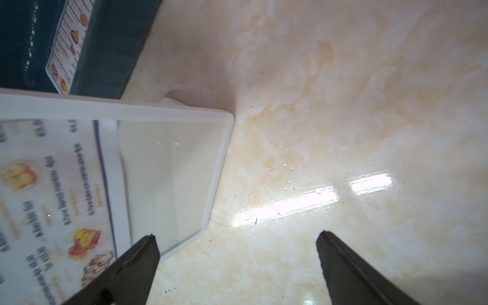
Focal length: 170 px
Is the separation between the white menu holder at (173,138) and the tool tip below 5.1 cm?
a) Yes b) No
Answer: b) No
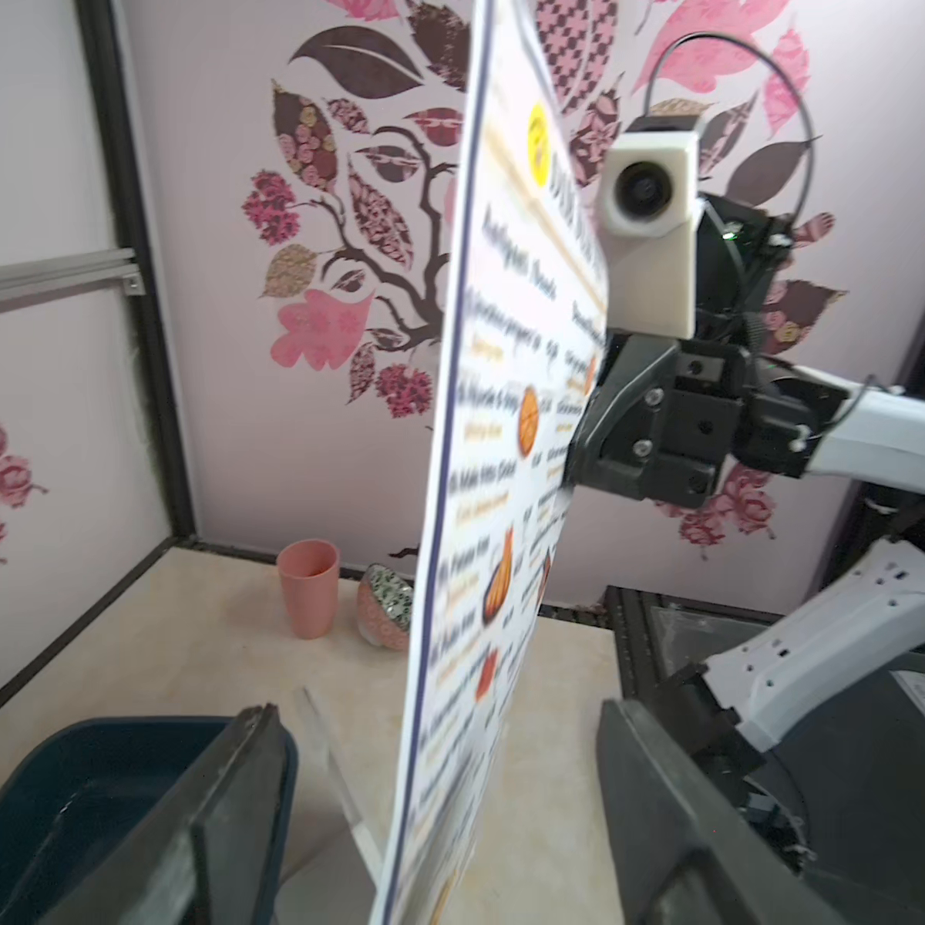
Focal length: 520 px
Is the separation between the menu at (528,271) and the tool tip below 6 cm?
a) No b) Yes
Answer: a) No
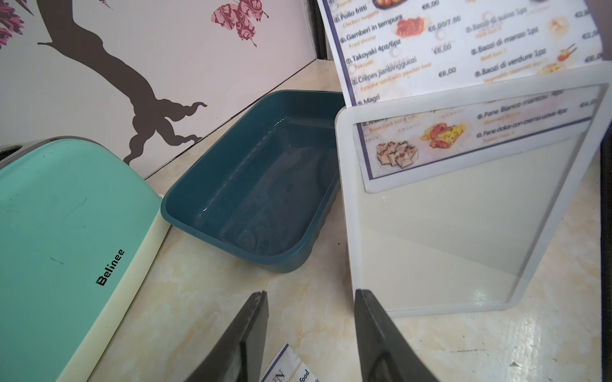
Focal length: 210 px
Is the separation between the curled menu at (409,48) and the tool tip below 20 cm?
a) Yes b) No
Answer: a) Yes
